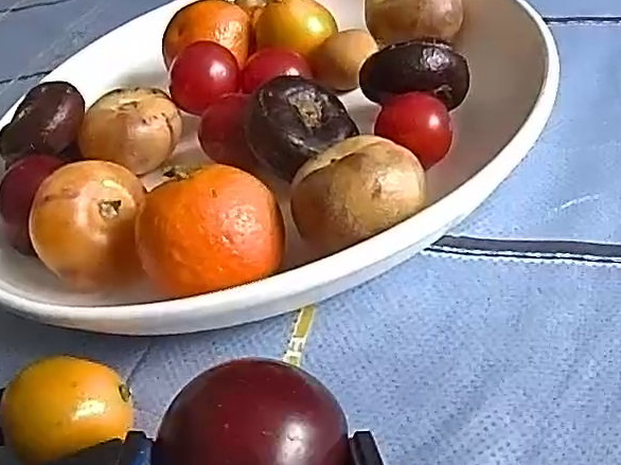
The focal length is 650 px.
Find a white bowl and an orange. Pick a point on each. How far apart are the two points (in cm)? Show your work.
White bowl: at (510, 49), depth ≈ 23.8 cm
Orange: at (209, 230), depth ≈ 18.3 cm
Gap across the image ≈ 14.2 cm
Depth gap = 23.8 − 18.3 = 5.5 cm
Straight-line distance = √(gap across the image² + depth gap²) = √(14.2² + 5.5²) = 15.2 cm
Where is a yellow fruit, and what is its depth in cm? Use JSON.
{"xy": [63, 407], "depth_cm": 17.1}
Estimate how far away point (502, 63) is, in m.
0.24
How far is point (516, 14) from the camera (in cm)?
23.9
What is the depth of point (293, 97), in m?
0.23
